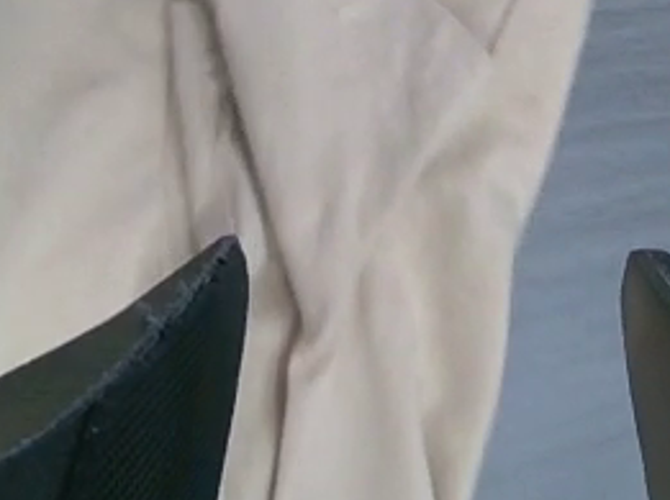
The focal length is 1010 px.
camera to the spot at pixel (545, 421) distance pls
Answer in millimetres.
358
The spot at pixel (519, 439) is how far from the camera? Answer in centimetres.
36
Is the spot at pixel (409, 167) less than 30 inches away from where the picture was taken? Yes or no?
Yes
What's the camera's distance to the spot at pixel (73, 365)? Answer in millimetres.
101
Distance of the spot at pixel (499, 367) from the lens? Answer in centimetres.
35
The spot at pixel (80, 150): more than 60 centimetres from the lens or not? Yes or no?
No
